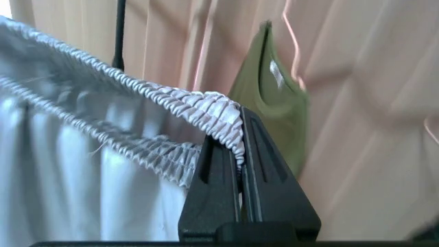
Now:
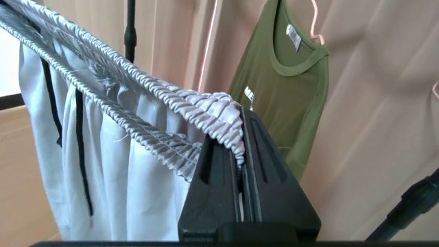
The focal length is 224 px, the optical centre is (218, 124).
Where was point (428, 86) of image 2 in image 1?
[419, 121]
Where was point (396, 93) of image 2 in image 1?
[386, 128]
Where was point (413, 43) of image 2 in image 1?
[399, 79]
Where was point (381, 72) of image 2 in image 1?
[371, 107]
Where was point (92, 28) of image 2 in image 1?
hidden
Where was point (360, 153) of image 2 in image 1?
[354, 188]
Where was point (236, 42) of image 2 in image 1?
[225, 73]
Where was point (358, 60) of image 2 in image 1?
[347, 95]
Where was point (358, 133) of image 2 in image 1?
[351, 167]
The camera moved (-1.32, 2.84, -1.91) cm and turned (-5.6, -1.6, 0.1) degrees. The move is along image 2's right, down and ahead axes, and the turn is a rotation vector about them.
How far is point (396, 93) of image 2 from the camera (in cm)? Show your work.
In image 1: (386, 128)
Lens distortion: small
Without the rotation = (386, 128) rotated by (5.6, 1.6, -0.1) degrees = (397, 106)
Disparity in y = 106 - 93 = 13 px
Pixels from centre = 106 - 124 = -18 px
Depth = (focal length * move down - pixels from centre * move ahead) / disparity = (224 * 2.84 - (-18) * (-1.91)) / 13 = (636.16 - 34.38) / 13 = 601.78 / 13 = 46.3 cm
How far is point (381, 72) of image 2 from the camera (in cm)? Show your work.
In image 1: (371, 107)
Lens distortion: small
Without the rotation = (371, 107) rotated by (5.6, 1.6, -0.1) degrees = (382, 84)
Disparity in y = 84 - 72 = 12 px
Pixels from centre = 84 - 124 = -40 px
Depth = (focal length * move down - pixels from centre * move ahead) / disparity = (224 * 2.84 - (-40) * (-1.91)) / 12 = (636.16 - 76.4) / 12 = 559.76 / 12 = 46.6 cm
